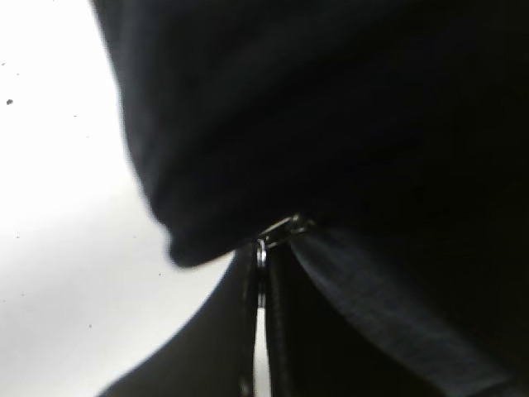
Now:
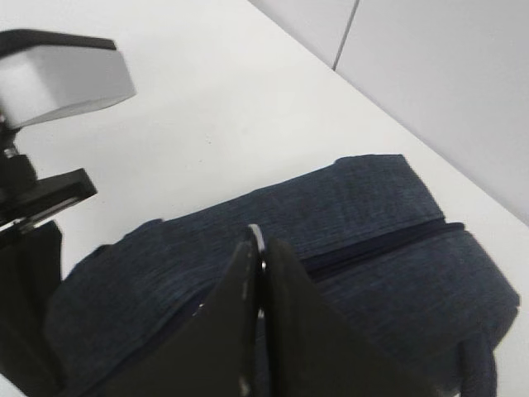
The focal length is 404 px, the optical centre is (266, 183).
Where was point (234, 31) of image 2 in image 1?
out of view
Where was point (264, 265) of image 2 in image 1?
on the gripper
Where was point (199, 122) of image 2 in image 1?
out of view
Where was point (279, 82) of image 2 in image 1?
out of view
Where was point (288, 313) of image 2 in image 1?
on the gripper
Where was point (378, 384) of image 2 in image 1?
on the gripper
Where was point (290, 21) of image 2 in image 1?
out of view
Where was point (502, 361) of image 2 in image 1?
out of view
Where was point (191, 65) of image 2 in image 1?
out of view
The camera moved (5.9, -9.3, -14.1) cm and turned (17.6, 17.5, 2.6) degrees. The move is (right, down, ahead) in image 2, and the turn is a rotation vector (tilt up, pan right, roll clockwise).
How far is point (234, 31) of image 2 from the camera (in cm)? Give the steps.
Match in image 1: out of view, so can't triangulate
Depth ≈ 63.5 cm
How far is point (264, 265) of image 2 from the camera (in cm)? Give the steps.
Match in image 1: it moves with the camera, so can't triangulate
Depth ≈ 10.2 cm
